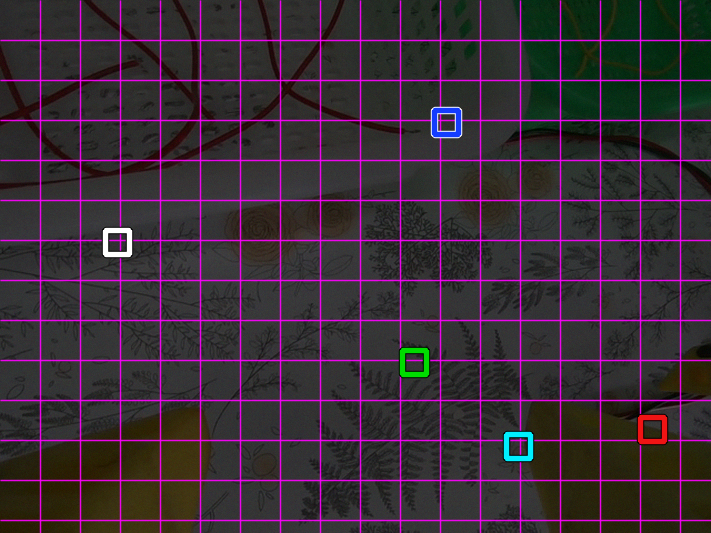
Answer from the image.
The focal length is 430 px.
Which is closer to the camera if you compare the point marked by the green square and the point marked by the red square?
point marked by the red square
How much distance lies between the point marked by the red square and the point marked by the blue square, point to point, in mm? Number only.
134
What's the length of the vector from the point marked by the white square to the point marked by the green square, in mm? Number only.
180
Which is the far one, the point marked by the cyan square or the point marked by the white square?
point marked by the cyan square
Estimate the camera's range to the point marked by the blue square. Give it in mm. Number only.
176
